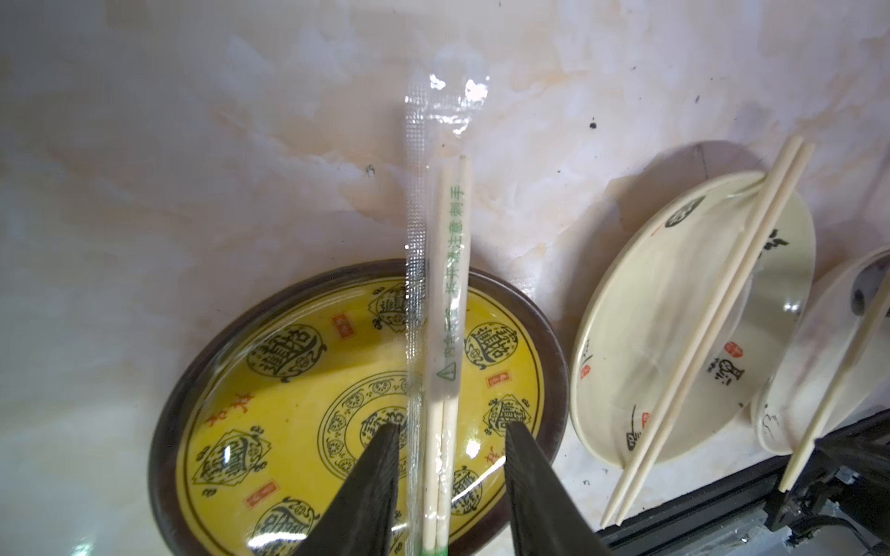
The gripper should point straight at the yellow plate @ [289, 385]. How far must it move in each in-plane direction?
[A] 5.6 centimeters right / 0.4 centimeters up
[B] 5.6 centimeters left / 0.4 centimeters up
-> B
Along the direction of approach, how far does the yellow plate @ [289, 385] lie ahead of the tips?
-> 1.7 centimeters
